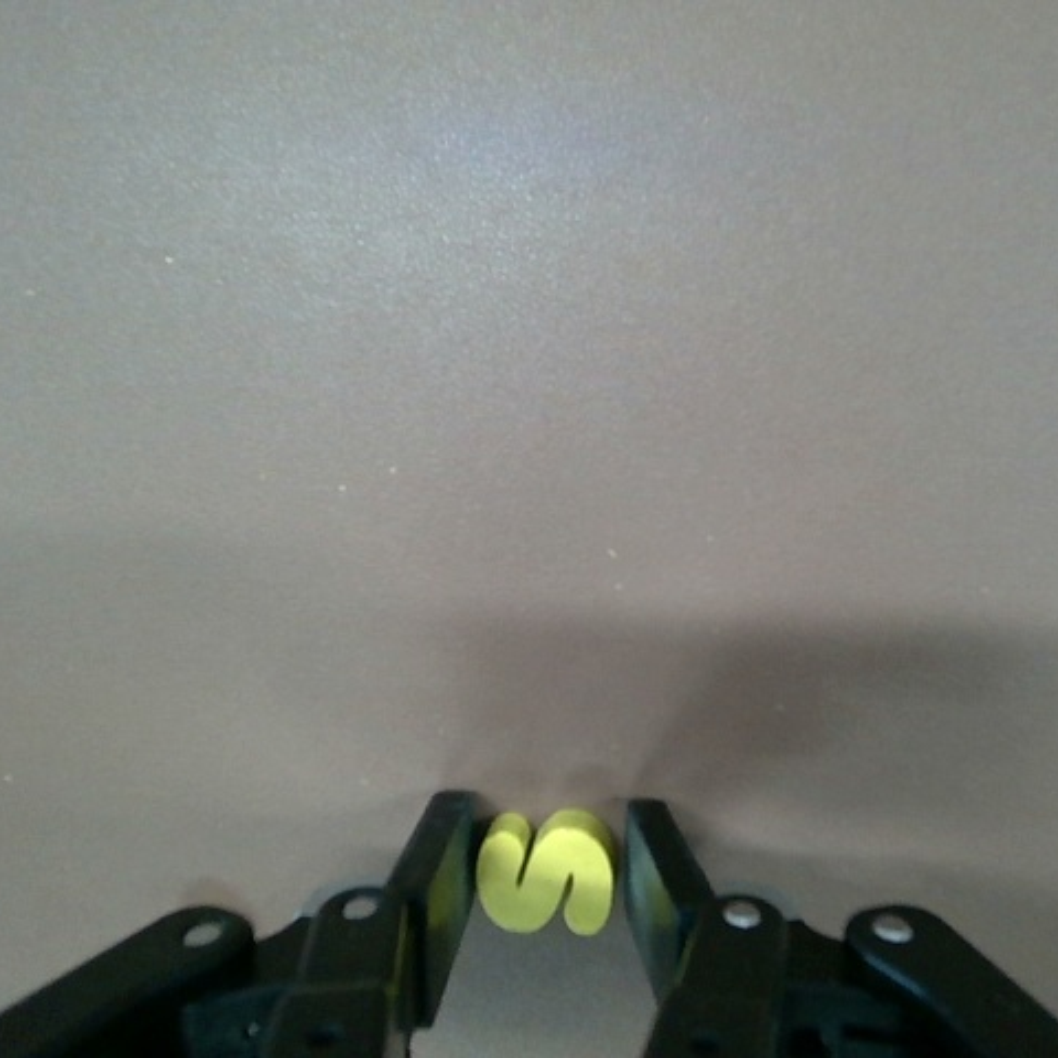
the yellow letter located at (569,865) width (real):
2.4 centimeters
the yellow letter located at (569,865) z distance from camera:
14.9 centimeters
